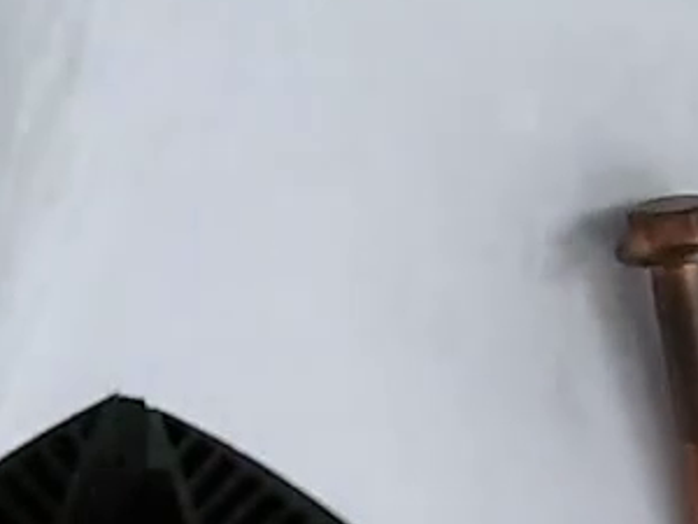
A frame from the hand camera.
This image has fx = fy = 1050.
Distance of the spot at column 196, row 75 from the lens in meters?
=> Looks like 0.195 meters.
What distance separates the spot at column 643, row 66 from the camera in meters?
=> Around 0.208 meters.
How far from the camera would you say the spot at column 564, row 5 is in meters?
=> Close to 0.204 meters.
I want to know how far the spot at column 350, row 287 is from the camera. (in meters)
=> Depth: 0.203 meters.
Give the depth of the spot at column 173, row 231 relative to the camera. (in meters)
=> The camera is 0.197 meters from the spot at column 173, row 231.
distance camera the spot at column 308, row 299
(in meters)
=> Roughly 0.202 meters.
Find the distance between the spot at column 380, row 280 and the camera. (in meters)
=> I'd estimate 0.204 meters.
